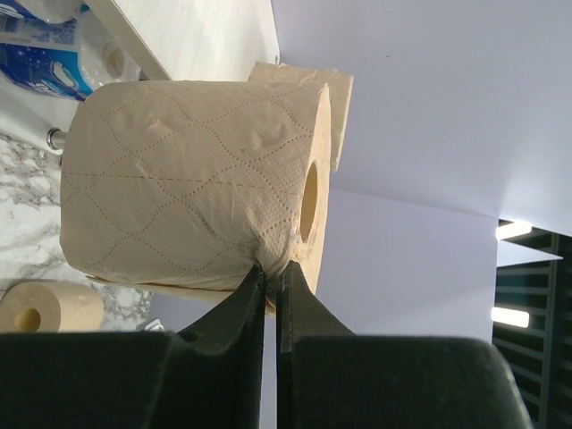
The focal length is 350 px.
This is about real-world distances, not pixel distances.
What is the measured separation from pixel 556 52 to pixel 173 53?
1.448 feet

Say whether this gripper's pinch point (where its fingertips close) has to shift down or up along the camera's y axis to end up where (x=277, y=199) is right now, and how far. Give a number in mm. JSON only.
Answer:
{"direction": "up", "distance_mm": 25}

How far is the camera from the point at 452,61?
0.459 meters

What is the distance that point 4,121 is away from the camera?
408 millimetres

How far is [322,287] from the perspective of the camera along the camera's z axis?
39.04 inches

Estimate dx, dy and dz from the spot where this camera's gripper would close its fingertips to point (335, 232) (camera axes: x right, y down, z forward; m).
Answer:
(0.142, 0.021, 0.874)

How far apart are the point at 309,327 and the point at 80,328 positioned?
0.630m

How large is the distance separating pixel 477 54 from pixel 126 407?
53.0cm

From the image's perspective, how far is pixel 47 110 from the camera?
1.530 ft

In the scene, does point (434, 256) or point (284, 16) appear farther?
point (434, 256)

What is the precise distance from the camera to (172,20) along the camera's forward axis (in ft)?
0.673

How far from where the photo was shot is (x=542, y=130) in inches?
21.62

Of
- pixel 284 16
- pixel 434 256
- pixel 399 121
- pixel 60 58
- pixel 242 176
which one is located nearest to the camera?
pixel 242 176

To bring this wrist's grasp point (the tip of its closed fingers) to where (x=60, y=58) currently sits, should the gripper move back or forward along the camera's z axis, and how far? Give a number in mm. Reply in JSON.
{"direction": "forward", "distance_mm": 212}

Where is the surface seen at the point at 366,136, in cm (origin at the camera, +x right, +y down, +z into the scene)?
(15.6, -16.6, 70.2)

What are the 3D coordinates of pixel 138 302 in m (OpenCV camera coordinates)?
(-0.396, 0.219, 0.918)

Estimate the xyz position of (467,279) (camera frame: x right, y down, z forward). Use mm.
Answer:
(497, 167, 968)

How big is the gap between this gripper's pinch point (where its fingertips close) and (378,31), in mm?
400

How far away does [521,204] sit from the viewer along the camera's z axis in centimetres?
83.4

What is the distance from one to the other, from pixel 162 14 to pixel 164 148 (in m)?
0.109

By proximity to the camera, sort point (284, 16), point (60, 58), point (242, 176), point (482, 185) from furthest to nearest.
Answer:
point (482, 185), point (284, 16), point (60, 58), point (242, 176)

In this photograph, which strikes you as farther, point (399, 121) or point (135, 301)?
point (135, 301)

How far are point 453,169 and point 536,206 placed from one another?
0.849 feet

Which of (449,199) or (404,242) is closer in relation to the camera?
(449,199)

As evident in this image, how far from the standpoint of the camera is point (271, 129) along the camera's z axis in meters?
0.130

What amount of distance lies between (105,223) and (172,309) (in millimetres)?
969

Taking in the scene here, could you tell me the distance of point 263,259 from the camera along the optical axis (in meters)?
0.123
